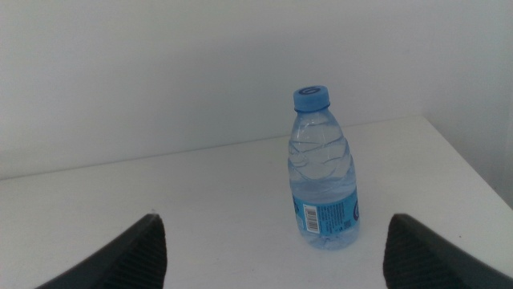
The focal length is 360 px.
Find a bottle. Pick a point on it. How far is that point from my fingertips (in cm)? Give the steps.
Where the fingertips would meet: at (276, 240), depth ≈ 11.9 cm
Bottle: at (321, 165), depth ≈ 33.1 cm
Forward = object depth − fingertip depth = 33.1 − 11.9 = 21.2 cm
Right of the fingertips ≈ 5.3 cm
Down from the fingertips ≈ -1.2 cm
Total distance = √(forward² + right² + down²) = √(21.2² + 5.3² + (-1.2)²) = 21.9 cm
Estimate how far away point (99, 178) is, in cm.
60.5
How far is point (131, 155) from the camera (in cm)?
69.4
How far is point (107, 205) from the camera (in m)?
0.53
